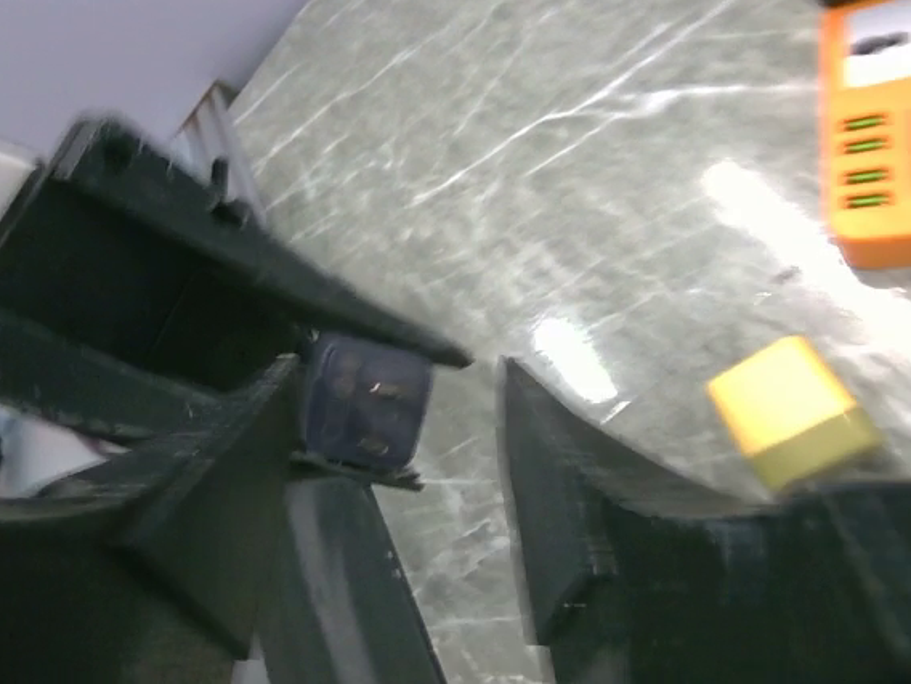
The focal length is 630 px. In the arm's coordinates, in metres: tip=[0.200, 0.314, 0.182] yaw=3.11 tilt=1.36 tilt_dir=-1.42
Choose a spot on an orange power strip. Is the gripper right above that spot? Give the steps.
Orange power strip: at (873, 34)
Going straight down, the gripper lands at: (434, 385)
Offset right in the picture ~ 0.112 m
Offset up in the picture ~ 0.143 m
Picture right, in the arm's axes = (cos(yaw), sin(yaw)) = (cos(3.11), sin(3.11)) = (-1.000, 0.032)
Picture up, in the arm's axes = (-sin(yaw), cos(yaw)) = (-0.032, -1.000)
Move = offset right * picture right + offset up * picture up = 0.112 * (-1.000, 0.032) + 0.143 * (-0.032, -1.000) = (-0.117, -0.139) m
New position = tip + move = (0.200, 0.314) + (-0.117, -0.139) = (0.083, 0.175) m
Distance to move = sqrt((-0.117)**2 + (-0.139)**2) = 0.182 m
Lined up (within 0.02 m)? 0.182 >= 0.02, so no
